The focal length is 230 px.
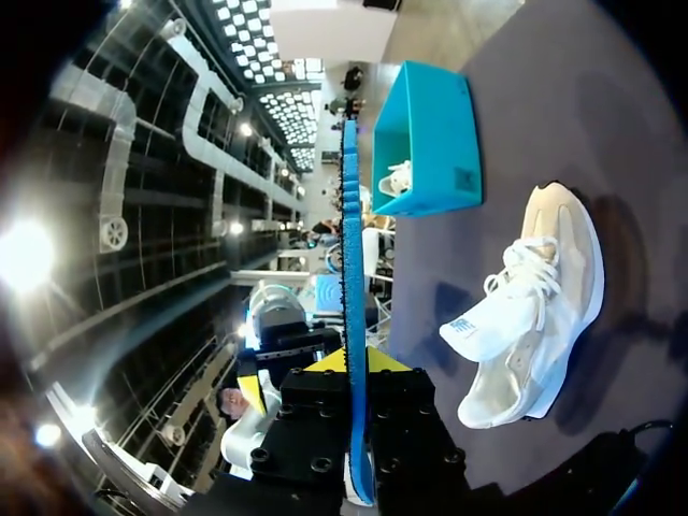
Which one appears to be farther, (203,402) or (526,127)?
(203,402)

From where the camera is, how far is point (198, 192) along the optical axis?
181.41 inches

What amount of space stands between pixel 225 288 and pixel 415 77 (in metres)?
7.078

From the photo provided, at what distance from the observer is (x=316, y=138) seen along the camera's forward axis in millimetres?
6552

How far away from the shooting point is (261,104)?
5832 mm

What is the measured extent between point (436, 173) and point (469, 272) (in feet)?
0.657

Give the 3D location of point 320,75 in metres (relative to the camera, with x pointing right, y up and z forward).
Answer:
(-1.170, 5.774, 5.072)

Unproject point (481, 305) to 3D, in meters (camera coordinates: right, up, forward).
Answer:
(0.111, -0.038, 0.183)

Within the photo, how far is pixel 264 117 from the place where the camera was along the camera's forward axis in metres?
6.305

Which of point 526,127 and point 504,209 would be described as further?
point 504,209

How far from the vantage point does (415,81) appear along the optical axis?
310mm

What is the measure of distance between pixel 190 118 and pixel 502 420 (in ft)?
20.948

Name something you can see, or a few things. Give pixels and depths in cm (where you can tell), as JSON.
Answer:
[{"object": "teal box", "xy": [430, 141], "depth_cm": 32.7}, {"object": "insole", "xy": [352, 259]}, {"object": "shoe", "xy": [532, 324], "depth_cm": 14.2}]

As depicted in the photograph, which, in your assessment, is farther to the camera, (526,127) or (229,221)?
(229,221)

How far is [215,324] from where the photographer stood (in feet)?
17.821

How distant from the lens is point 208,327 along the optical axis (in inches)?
200.61

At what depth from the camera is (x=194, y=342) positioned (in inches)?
174.14

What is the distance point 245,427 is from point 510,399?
0.586m
